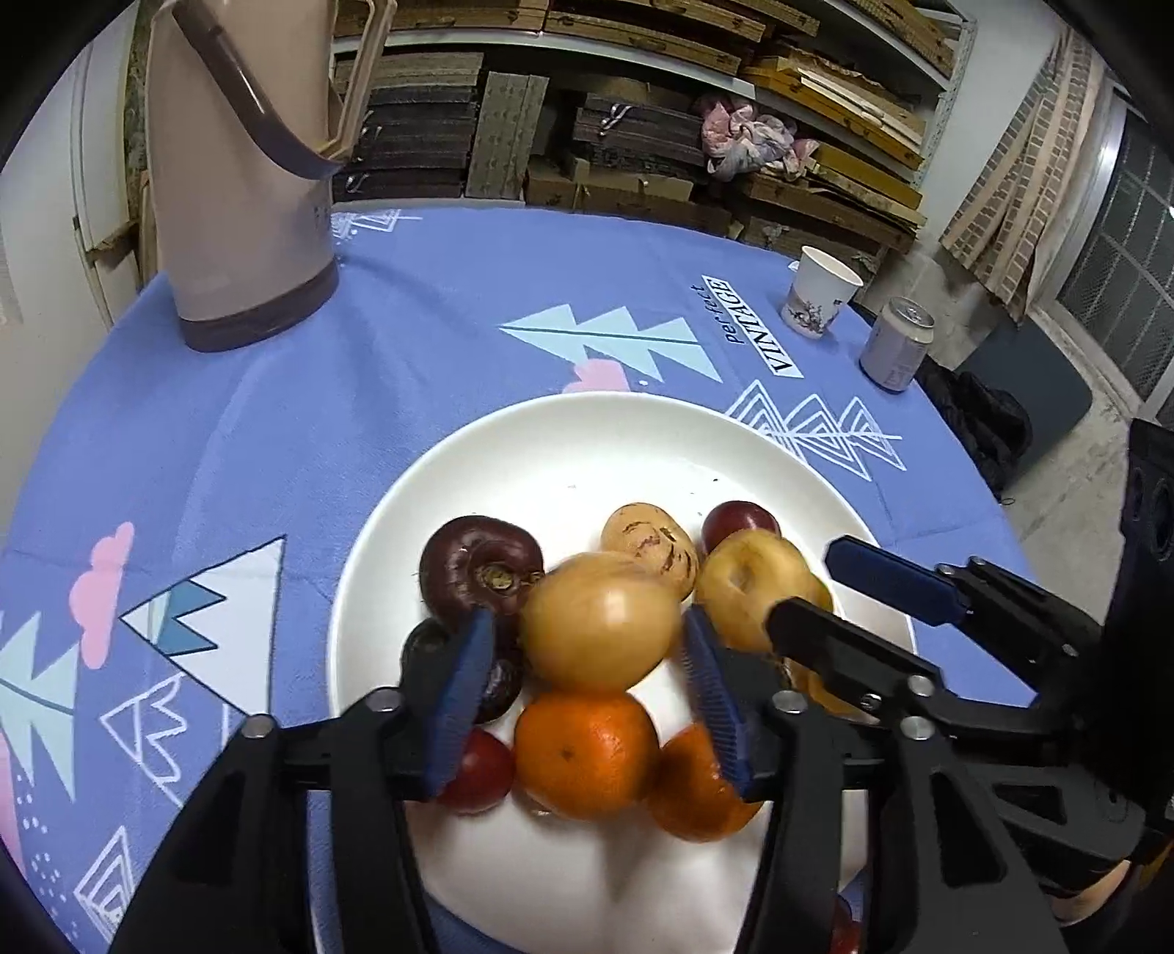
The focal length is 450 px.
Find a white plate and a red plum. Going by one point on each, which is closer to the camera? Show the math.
White plate: pixel (588, 419), depth ≈ 22.7 cm
Red plum: pixel (742, 518), depth ≈ 18.9 cm
Compare the depths: 18.9 < 22.7
Answer: red plum
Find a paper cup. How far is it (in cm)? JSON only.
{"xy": [819, 294], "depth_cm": 38.2}
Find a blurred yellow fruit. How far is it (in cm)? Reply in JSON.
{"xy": [602, 624], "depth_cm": 11.3}
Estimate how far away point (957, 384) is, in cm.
86.5
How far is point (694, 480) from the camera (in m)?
0.24
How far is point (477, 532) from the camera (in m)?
0.14
